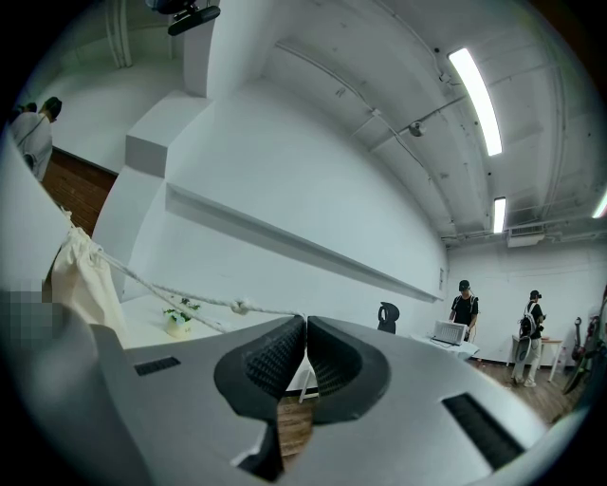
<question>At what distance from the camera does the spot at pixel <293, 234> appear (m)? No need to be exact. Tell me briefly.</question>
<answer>Approximately 1.1 meters.</answer>
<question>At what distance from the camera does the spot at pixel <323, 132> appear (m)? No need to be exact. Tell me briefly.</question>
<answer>Approximately 1.3 meters.</answer>
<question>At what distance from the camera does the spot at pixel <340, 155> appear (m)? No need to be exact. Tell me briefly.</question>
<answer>Approximately 1.4 meters.</answer>
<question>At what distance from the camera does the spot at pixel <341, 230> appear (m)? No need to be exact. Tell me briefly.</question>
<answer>Approximately 1.3 meters.</answer>
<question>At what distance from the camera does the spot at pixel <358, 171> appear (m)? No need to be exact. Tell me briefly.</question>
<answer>Approximately 1.5 meters.</answer>
